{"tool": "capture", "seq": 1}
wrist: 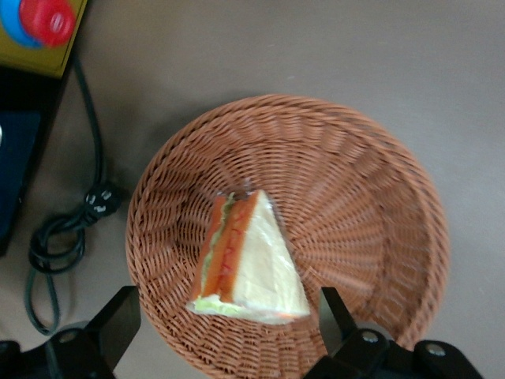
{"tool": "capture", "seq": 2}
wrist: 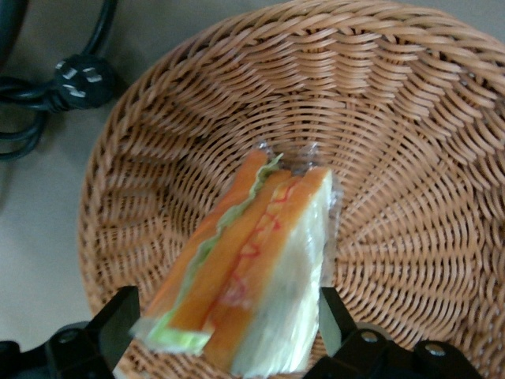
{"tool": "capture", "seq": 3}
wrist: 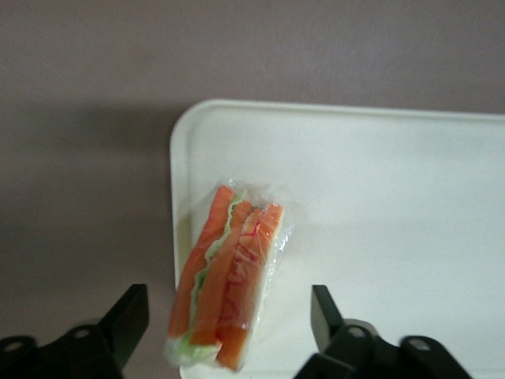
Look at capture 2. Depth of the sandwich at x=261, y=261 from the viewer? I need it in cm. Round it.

Approx. 12 centimetres.

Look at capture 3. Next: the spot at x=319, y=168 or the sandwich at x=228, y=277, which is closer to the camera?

The sandwich at x=228, y=277.

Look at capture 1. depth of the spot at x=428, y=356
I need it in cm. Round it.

Approx. 9 centimetres.

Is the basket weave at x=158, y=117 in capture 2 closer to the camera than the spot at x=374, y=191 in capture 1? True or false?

True.

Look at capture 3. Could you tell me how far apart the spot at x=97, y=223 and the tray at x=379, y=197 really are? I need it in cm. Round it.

Approx. 22 centimetres.

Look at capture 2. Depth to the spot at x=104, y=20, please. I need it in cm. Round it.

Approx. 22 centimetres.

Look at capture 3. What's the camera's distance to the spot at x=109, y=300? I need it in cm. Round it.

Approx. 26 centimetres.

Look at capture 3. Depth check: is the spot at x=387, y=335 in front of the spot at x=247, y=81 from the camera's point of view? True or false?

False.

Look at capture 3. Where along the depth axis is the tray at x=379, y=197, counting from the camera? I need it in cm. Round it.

Approx. 24 centimetres.

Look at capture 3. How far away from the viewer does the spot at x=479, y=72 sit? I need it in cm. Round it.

Approx. 22 centimetres.

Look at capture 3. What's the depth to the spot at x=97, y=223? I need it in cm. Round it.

Approx. 24 centimetres.

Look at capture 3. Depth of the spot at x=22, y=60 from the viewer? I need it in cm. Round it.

Approx. 20 centimetres.

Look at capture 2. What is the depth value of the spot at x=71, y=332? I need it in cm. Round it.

Approx. 11 centimetres.

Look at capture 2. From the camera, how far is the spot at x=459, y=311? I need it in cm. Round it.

Approx. 20 centimetres.

